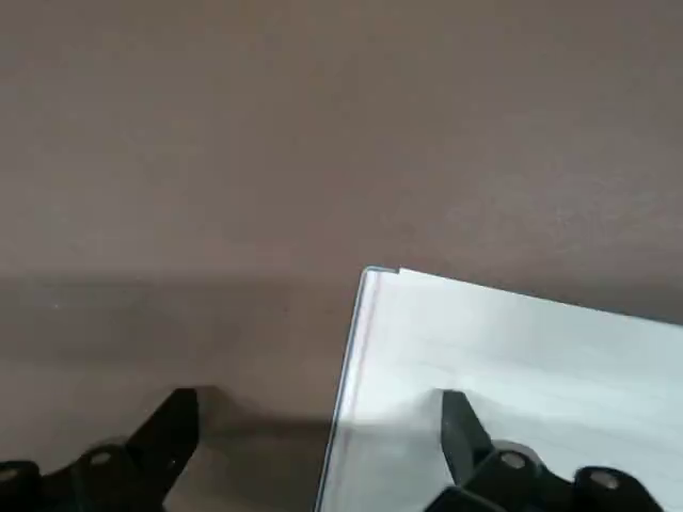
the blank page relative to the jaws, all three axes please
[metres] Round it.
=> 0.09 metres to the right, 0.01 metres up and 0.01 metres back, relative to the hand.
